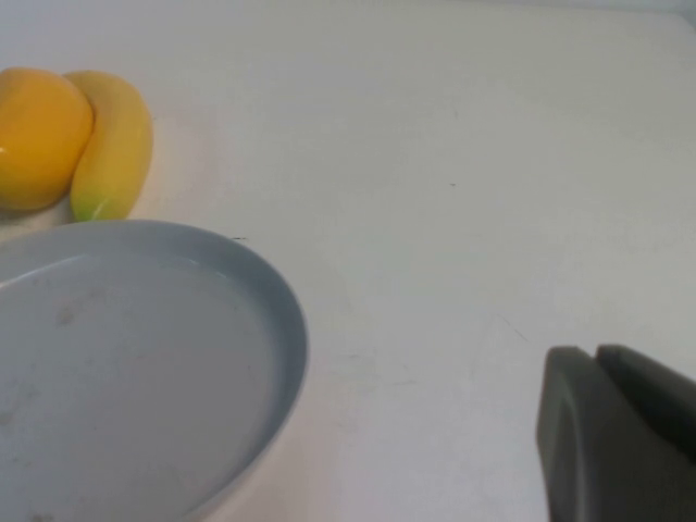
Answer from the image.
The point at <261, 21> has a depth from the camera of 655 mm.
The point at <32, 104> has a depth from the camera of 358 mm.
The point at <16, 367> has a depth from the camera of 312 mm.
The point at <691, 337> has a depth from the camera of 361 mm.
